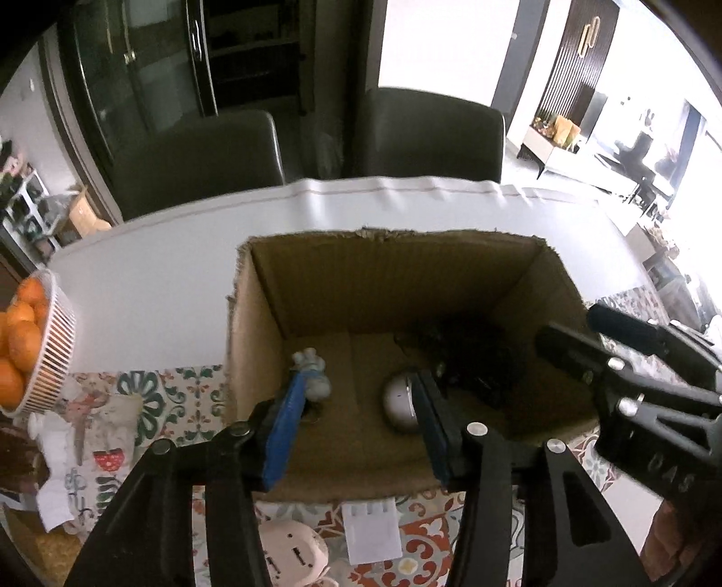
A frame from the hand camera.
Could you estimate how far point (304, 321) is from the camera, in centimetres? Leave out the unit. -> 25.2
Determine whether point (245, 214) is located at a distance greater than 63 cm from the camera. True or false? -> False.
Which object, the open cardboard box seen at (375, 288) or point (352, 380), has more distance to the camera? -> point (352, 380)
what is distance of point (521, 138) to the camera
(in centimetres) Leave out the unit. -> 198.6
Compute the depth of the white block seen at (372, 531) in camera coordinates. (in centimetres) Leave out the unit. -> 18.7
The pale blue figurine seen at (314, 375) is how far from the camera, in centimetres? Leave out the unit. -> 23.4
In this image, which is closer: point (270, 247) or point (299, 361)? -> point (270, 247)
Camera-to-point (589, 325) range, in centimetres? Leave out the unit. -> 13.2
